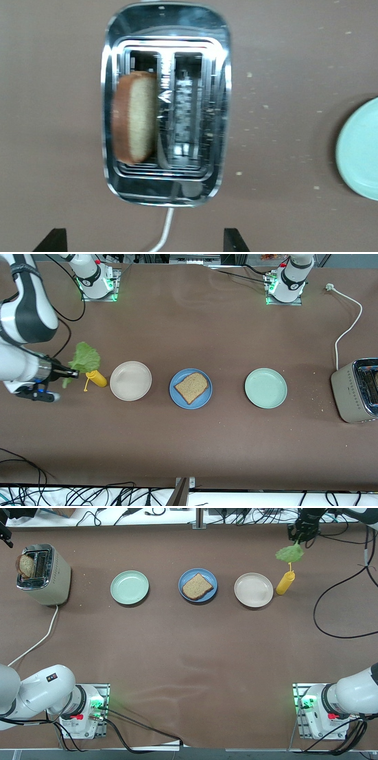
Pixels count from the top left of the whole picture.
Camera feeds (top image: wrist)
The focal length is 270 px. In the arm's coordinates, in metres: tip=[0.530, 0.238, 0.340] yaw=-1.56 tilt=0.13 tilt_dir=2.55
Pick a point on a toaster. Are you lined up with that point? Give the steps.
Toaster: at (215, 103)
Spot straight below the gripper: (164, 158)
Gap right in the picture ≈ 0.062 m
Gap up in the picture ≈ 0.066 m
Picture right, in the arm's axes = (cos(yaw), sin(yaw)) = (cos(-1.56), sin(-1.56)) = (0.011, -1.000)
Picture up, in the arm's axes = (-sin(yaw), cos(yaw)) = (1.000, 0.011)
Move = gap right × picture right + gap up × picture up = 0.062 × (0.011, -1.000) + 0.066 × (1.000, 0.011) = (0.067, -0.061) m
Target = tip + move = (0.530, 0.238) + (0.067, -0.061) = (0.597, 0.177) m
Length of the move = √(0.067² + (-0.061)²) = 0.091 m
Lined up (within 0.02 m)? 0.091 ≥ 0.02, so no
